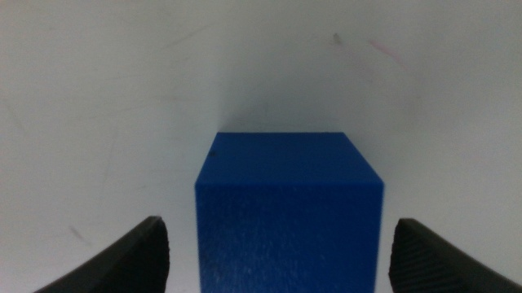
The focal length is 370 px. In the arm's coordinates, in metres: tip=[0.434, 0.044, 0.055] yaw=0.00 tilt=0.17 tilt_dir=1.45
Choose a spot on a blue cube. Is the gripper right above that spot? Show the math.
Blue cube: pixel (287, 203)
Where the gripper would land: (278, 247)
Gap right in the image ≈ 0.002 m
Gap up in the image ≈ 0.021 m
Image right, in the arm's axes = (cos(yaw), sin(yaw)) = (cos(0.00), sin(0.00)) = (1.000, 0.000)
Image up, in the arm's axes = (-sin(yaw), cos(yaw)) = (0.000, 1.000)
Move = gap right × image right + gap up × image up = 0.002 × (1.000, 0.000) + 0.021 × (0.000, 1.000) = (0.002, 0.021) m
New position = tip + move = (0.434, 0.044) + (0.002, 0.021) = (0.436, 0.065) m
Length of the move = √(0.002² + 0.021²) = 0.021 m
Lined up (within 0.02 m)? 0.021 ≥ 0.02, so no
